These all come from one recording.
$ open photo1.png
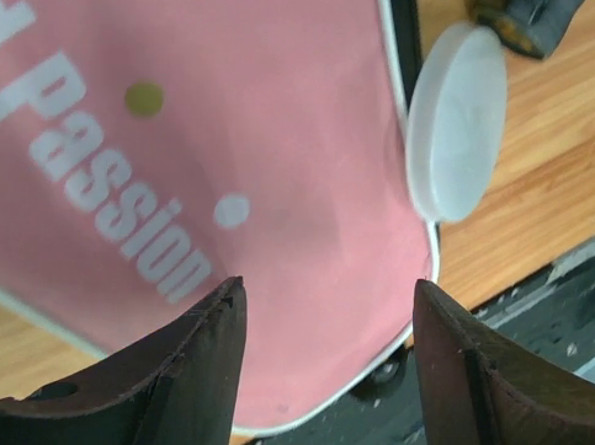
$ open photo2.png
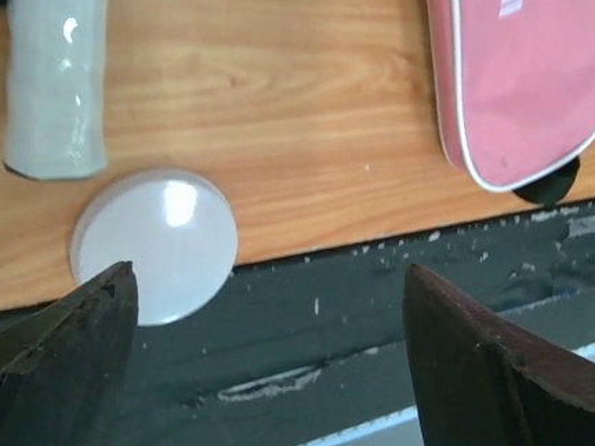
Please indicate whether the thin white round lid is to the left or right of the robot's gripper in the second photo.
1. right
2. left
2
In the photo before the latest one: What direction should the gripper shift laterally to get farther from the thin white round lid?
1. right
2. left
2
